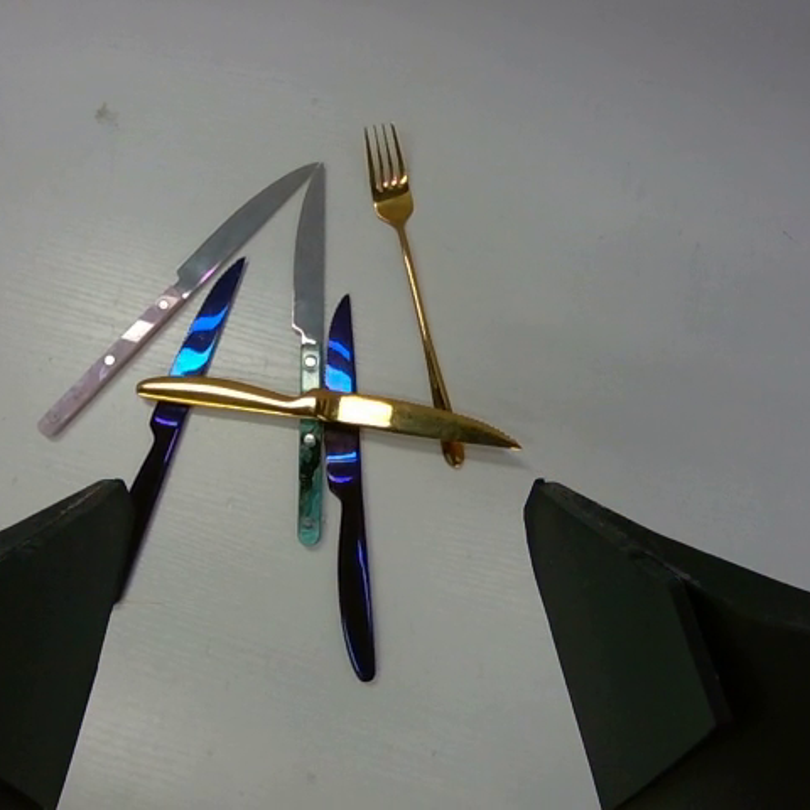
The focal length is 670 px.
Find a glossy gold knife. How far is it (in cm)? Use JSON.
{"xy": [326, 405], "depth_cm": 37.1}
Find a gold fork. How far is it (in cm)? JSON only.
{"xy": [387, 167], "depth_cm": 41.2}
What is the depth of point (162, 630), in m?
0.356
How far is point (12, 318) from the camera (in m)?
0.407
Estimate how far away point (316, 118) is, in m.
0.426
